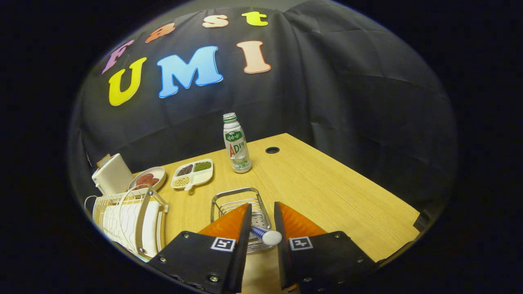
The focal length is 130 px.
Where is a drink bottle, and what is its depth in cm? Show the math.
Position in the image: (237, 145)
Edge pixels: (225, 145), (246, 140)
Apparent span = sqrt((246 - 225)^2 + (145 - 140)^2) = 22 px
Actual span: about 5.9 cm
Distance = focal length * actual span / apparent span = 130 * 5.9 / 22 = 34.9 cm
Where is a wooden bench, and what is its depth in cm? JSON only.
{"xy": [327, 192], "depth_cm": 26.5}
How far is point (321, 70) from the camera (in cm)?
57.8
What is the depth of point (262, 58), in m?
0.613
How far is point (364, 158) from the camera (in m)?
0.572
